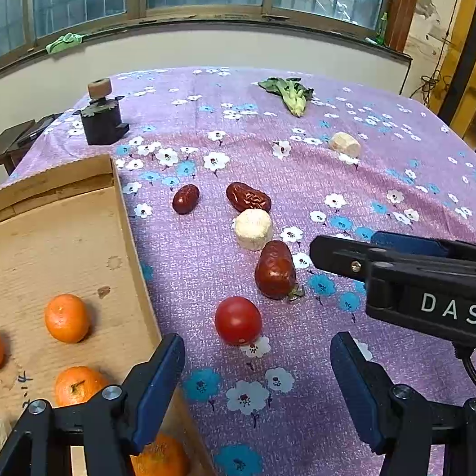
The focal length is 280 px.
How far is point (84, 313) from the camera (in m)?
0.156
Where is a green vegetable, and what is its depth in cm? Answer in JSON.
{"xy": [291, 94], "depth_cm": 42.2}
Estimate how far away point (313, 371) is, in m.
0.173
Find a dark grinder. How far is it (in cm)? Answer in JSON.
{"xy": [102, 116], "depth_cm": 28.4}
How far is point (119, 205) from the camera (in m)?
0.227
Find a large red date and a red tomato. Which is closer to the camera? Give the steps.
Large red date: pixel (275, 269), depth ≈ 18.9 cm
Red tomato: pixel (238, 321), depth ≈ 16.6 cm
Comparison: 16.6 < 18.9
Closer: red tomato
